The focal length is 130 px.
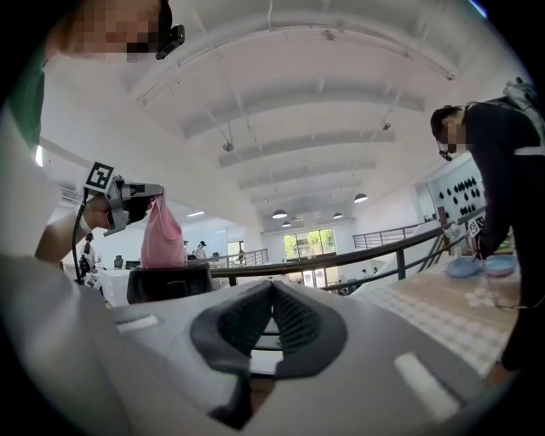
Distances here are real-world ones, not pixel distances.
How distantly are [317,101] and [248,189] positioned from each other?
14.053 feet

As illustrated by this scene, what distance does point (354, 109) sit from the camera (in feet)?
7.222

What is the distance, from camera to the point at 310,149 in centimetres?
363.2

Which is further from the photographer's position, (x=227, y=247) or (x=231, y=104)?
(x=227, y=247)

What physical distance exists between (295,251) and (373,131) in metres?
6.741

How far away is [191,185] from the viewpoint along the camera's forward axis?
2581mm

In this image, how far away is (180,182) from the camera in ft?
7.414

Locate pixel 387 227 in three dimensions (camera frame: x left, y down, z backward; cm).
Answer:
(-503.8, 48.9, -453.5)

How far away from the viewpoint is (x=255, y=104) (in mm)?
2026

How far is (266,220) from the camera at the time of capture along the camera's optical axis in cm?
774.9

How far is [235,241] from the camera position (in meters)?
6.306

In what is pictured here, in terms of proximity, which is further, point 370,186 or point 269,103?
point 370,186

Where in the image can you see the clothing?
(162, 238)

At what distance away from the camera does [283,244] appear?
760.8 centimetres

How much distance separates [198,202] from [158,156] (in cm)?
133.5

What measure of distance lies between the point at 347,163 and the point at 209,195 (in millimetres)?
5070

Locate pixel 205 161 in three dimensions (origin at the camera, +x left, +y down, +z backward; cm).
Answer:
(189.3, -156.3, -320.8)

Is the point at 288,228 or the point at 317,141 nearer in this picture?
the point at 317,141
